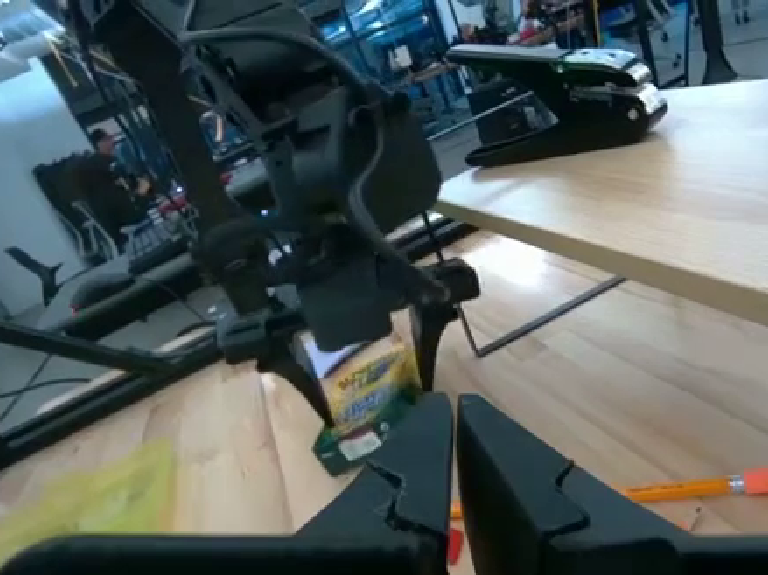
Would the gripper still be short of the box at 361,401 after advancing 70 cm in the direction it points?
No

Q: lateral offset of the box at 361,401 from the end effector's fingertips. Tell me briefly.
4.3 cm to the left.

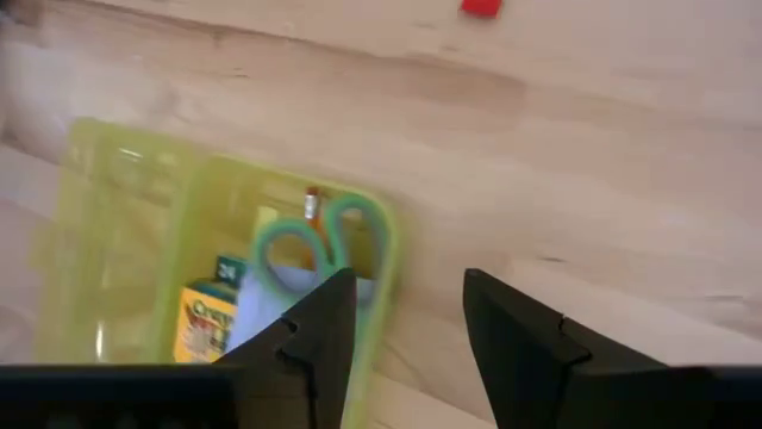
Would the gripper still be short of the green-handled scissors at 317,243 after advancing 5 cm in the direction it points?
Yes

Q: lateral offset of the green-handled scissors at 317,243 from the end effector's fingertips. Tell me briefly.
4.8 cm to the left.

